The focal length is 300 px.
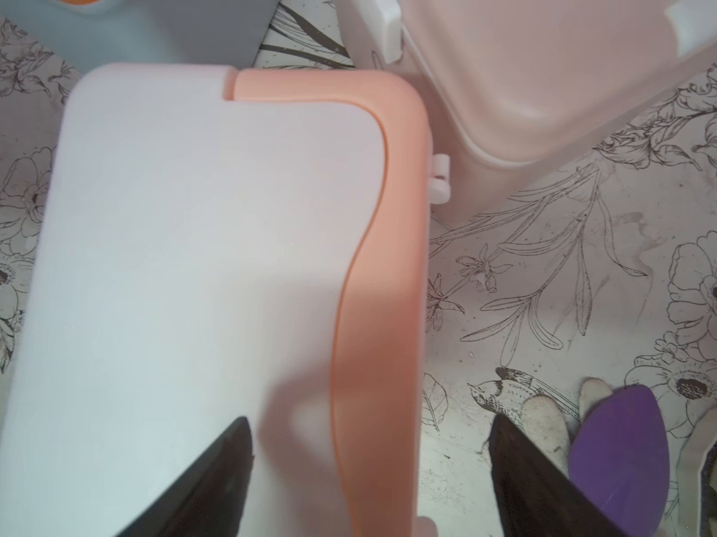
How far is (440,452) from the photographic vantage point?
243 mm

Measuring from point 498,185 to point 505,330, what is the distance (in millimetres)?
132

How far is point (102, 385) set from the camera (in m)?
0.113

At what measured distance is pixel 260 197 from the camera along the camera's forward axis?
0.114 meters

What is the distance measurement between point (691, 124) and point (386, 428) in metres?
0.361

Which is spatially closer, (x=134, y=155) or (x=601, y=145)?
(x=134, y=155)

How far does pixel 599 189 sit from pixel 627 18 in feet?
0.583

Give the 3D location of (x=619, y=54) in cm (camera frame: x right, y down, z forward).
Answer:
(10.1, -7.7, 11.1)

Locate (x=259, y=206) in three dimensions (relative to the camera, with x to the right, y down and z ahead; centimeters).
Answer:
(-3.7, -2.2, 11.4)

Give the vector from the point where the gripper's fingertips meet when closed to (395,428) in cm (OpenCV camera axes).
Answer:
(0.8, 0.1, 0.5)

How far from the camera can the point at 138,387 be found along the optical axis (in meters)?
0.111

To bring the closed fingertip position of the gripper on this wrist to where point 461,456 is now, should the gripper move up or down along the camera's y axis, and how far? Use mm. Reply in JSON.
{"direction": "down", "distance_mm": 91}

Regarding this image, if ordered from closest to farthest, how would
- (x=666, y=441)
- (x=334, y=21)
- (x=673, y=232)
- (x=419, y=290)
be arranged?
(x=419, y=290), (x=666, y=441), (x=673, y=232), (x=334, y=21)

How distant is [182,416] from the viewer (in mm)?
109

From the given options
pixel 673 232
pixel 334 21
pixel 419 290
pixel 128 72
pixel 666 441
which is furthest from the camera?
pixel 334 21

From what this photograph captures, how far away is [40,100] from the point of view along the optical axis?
31.1cm

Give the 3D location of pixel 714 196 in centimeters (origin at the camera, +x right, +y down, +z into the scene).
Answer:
(30.3, -5.7, 24.4)

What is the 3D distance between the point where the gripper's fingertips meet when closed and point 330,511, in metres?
0.030

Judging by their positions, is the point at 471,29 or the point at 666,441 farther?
the point at 666,441

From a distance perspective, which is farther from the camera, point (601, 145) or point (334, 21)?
point (334, 21)

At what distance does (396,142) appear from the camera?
0.110 m

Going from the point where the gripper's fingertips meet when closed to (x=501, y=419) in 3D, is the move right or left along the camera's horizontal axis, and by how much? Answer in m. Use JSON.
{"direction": "right", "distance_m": 0.040}

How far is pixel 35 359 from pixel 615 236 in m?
0.367

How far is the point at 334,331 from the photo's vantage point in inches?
4.18

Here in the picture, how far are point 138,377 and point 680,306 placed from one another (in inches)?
14.38

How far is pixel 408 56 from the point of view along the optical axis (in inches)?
6.16

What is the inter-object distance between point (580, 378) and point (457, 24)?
254 mm
